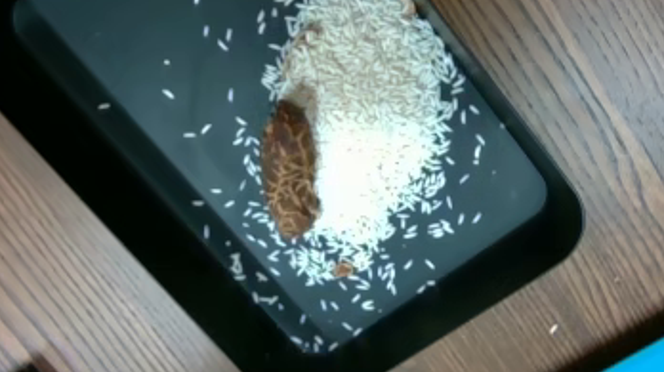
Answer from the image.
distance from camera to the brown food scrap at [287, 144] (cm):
29.1
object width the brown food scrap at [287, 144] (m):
0.025
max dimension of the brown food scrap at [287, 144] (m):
0.067
